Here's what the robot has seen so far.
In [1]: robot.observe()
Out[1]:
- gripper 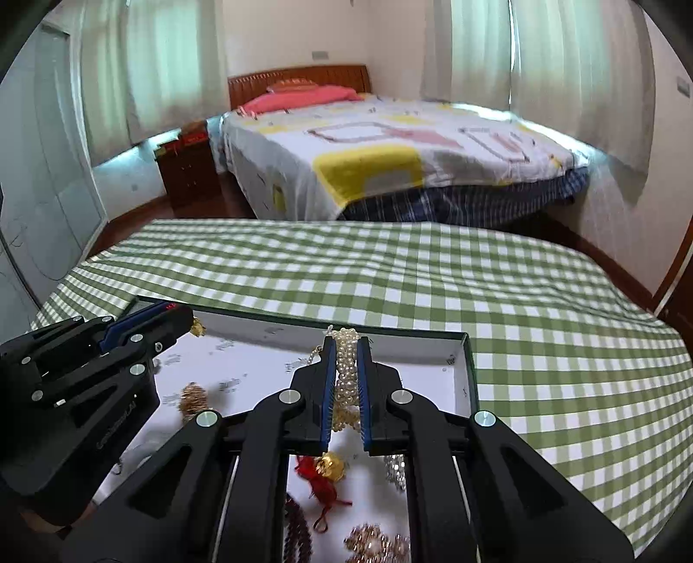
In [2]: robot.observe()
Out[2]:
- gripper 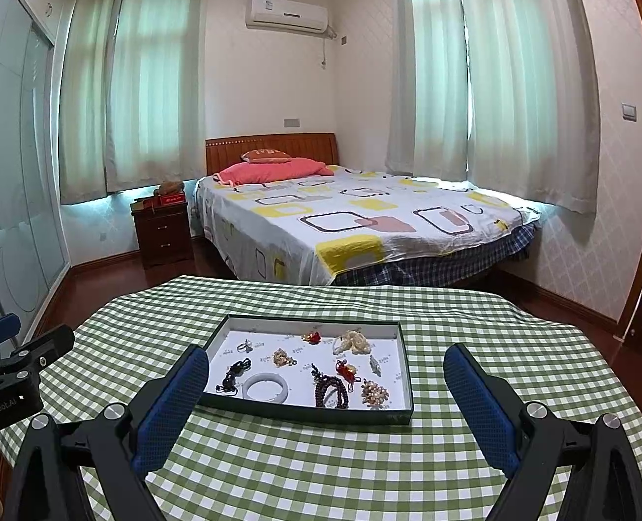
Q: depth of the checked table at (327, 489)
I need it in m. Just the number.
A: 0.271
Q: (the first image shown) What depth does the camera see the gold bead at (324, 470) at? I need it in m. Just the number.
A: 0.133
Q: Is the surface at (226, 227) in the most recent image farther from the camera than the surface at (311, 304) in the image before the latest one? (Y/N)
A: Y
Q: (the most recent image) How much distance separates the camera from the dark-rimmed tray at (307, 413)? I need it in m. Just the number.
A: 0.358
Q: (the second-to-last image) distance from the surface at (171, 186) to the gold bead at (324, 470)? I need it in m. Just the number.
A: 2.188
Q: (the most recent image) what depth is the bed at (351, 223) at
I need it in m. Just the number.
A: 1.019
